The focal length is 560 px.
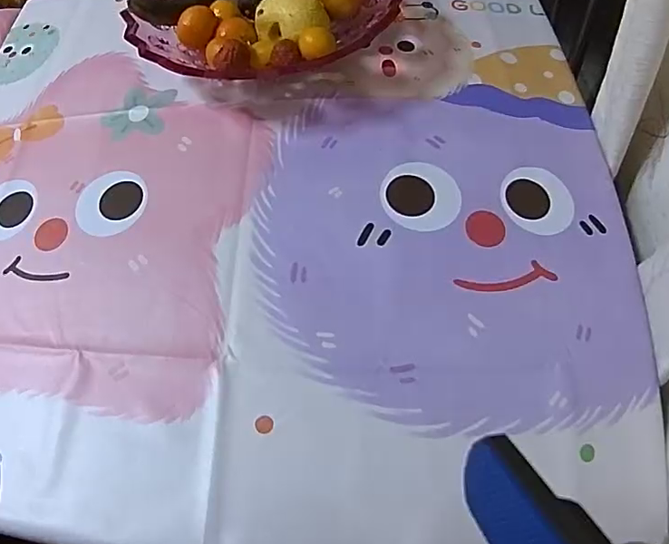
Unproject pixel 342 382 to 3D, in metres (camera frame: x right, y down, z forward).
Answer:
(0.006, 0.076, 0.381)

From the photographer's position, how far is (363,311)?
40.4 cm

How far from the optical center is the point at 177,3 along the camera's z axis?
49.3 centimetres

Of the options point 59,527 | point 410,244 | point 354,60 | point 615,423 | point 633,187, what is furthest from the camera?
point 354,60

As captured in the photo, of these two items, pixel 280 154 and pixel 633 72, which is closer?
pixel 633 72

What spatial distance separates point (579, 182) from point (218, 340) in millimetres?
335

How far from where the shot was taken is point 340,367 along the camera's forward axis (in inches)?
15.16

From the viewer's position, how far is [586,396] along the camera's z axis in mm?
371

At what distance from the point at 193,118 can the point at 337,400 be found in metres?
0.294

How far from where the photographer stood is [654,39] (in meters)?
0.340

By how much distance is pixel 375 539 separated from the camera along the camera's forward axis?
0.332 meters

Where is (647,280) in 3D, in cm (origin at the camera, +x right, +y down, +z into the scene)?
(25.5, 0.6, 39.7)

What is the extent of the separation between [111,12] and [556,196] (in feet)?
1.777

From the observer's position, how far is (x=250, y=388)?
0.379m

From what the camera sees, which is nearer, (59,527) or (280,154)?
(59,527)

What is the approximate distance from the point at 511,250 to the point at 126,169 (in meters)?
0.340

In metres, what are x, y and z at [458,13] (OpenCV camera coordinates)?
(0.147, -0.284, 0.561)

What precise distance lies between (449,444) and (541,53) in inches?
16.17

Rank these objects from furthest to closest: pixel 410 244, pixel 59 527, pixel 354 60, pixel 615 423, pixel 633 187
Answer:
pixel 354 60 → pixel 633 187 → pixel 410 244 → pixel 615 423 → pixel 59 527

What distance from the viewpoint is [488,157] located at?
46.6 centimetres

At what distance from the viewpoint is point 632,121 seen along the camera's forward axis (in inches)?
16.25

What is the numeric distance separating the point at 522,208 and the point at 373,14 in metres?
0.230
